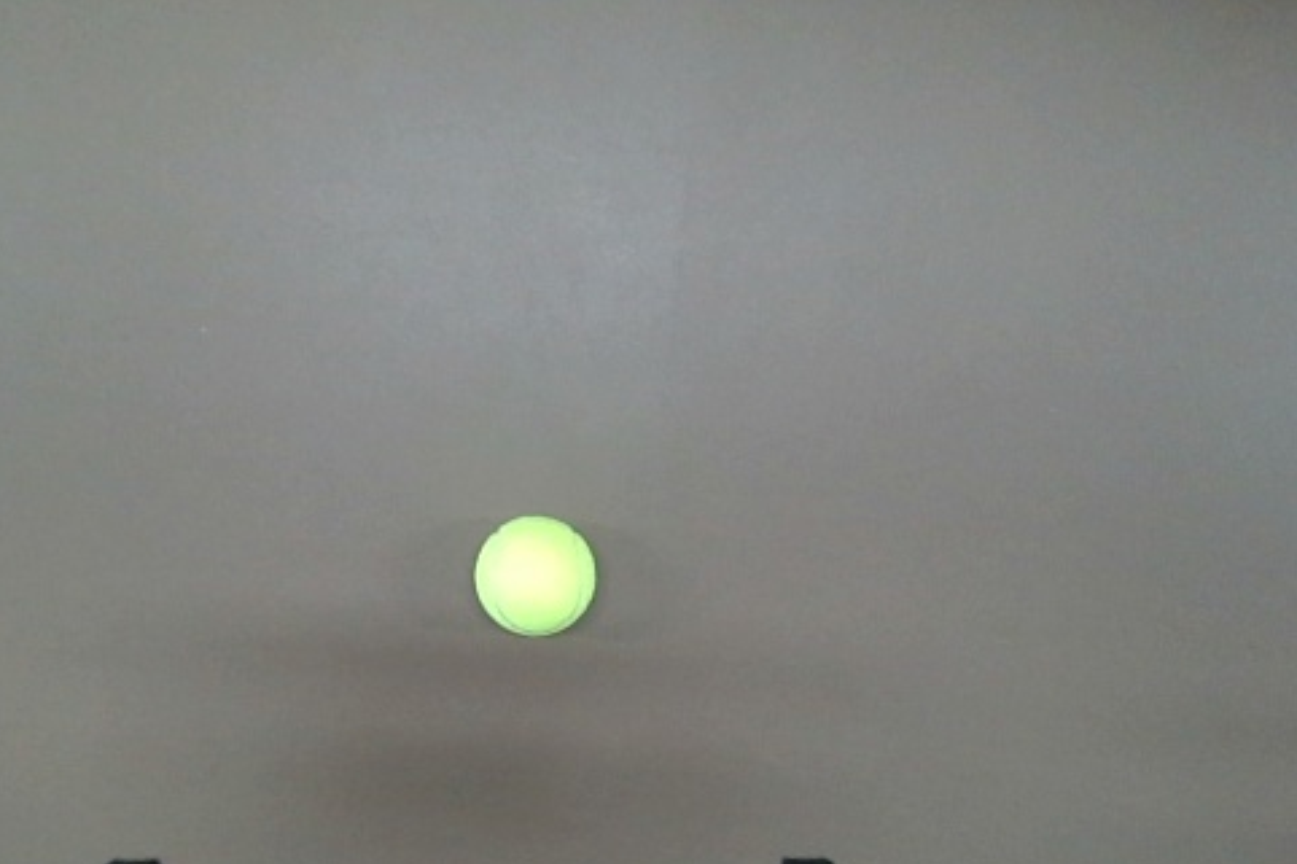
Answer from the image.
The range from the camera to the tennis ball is 22 inches.
